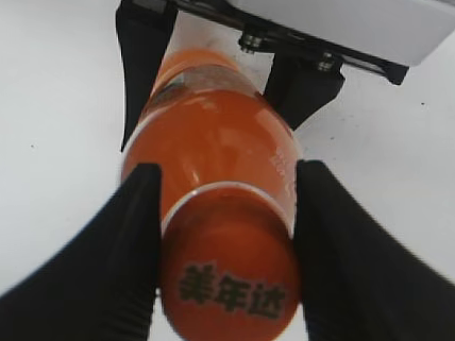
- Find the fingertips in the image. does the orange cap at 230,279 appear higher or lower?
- lower
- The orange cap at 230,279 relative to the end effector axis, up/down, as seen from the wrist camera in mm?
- down 2 mm
